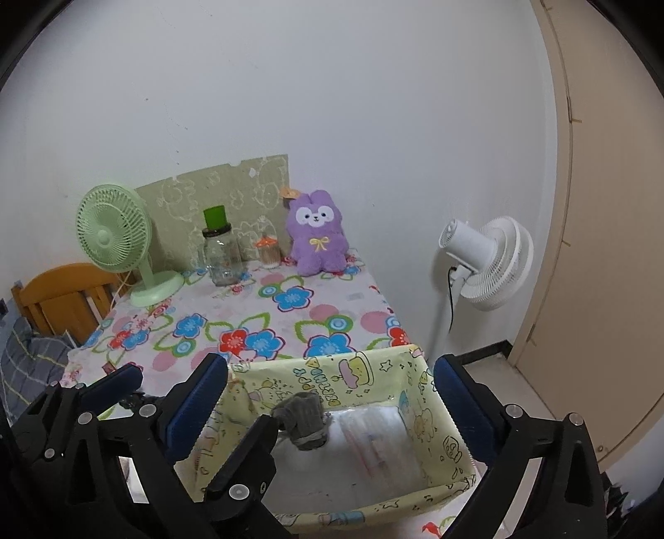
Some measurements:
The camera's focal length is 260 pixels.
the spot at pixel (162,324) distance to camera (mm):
459
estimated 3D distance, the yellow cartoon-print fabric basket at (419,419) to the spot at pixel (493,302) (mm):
524
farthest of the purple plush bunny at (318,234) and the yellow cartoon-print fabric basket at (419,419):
purple plush bunny
